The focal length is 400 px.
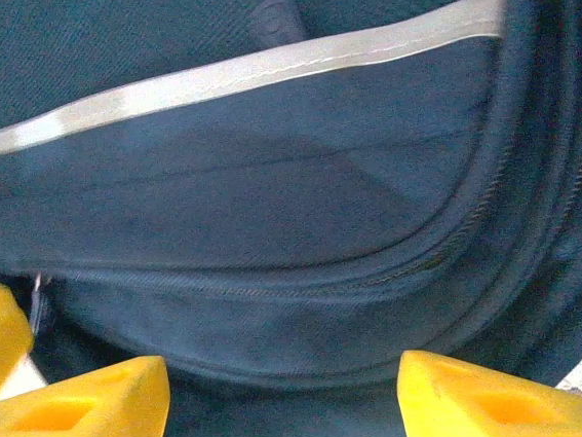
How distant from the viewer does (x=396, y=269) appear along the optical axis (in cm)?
9.9

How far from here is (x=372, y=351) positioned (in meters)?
0.114

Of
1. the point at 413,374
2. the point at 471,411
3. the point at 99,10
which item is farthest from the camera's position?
the point at 99,10

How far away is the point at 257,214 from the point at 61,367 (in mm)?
120

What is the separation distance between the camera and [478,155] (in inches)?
3.51

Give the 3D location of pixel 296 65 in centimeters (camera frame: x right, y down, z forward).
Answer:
(0.1, -3.9, 10.3)

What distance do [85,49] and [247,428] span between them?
15.1cm

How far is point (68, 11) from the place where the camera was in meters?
0.157

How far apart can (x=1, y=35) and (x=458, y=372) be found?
0.722ft

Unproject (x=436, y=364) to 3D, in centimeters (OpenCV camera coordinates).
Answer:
(3.0, 3.0, 8.3)

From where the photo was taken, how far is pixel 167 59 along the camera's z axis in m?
0.135

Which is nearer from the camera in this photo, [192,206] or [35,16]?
[192,206]

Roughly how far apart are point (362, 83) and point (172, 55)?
7.1 cm

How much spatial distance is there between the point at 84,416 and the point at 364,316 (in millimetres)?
71

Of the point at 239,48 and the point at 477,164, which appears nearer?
the point at 477,164

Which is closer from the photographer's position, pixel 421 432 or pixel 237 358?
pixel 421 432

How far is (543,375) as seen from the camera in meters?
0.103

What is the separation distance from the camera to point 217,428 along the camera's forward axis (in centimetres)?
13.6

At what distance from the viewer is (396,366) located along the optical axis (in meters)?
0.113

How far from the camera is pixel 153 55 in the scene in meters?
0.138

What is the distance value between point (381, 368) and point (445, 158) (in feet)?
0.202

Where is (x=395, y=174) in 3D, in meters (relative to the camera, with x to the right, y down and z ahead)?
(0.025, -0.010, 0.096)

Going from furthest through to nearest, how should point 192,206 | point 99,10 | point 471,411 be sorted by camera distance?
point 99,10
point 192,206
point 471,411
